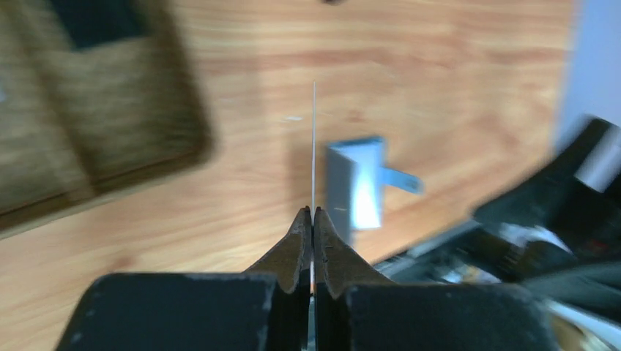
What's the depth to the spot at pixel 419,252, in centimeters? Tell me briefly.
It's about 48.1cm away.

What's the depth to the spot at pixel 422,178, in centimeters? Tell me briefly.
43.5cm from the camera.

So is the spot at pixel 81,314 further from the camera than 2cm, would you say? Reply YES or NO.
YES

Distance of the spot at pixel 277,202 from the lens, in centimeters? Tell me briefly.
The depth is 32.6cm.

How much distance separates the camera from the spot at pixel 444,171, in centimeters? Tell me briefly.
Approximately 45.8cm.

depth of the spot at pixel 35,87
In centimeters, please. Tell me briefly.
It's 20.5cm away.

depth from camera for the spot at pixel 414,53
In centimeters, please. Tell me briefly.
Approximately 36.9cm.

